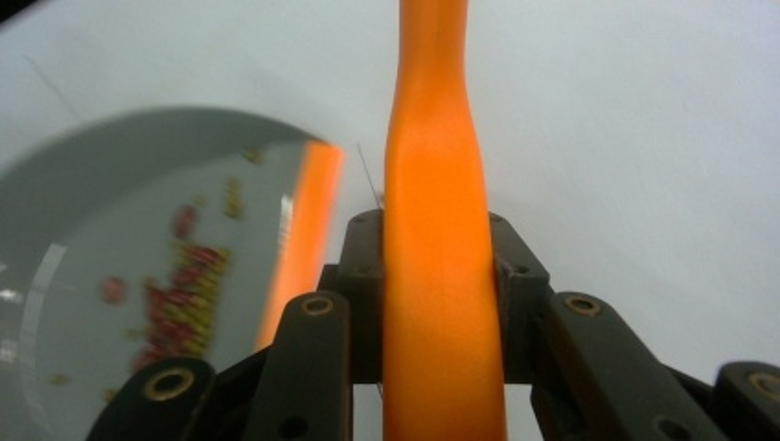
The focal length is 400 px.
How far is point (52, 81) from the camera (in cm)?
25.9
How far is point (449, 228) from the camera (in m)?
0.086
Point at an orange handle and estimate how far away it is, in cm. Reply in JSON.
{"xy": [442, 373], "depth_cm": 7.4}
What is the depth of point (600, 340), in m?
0.061
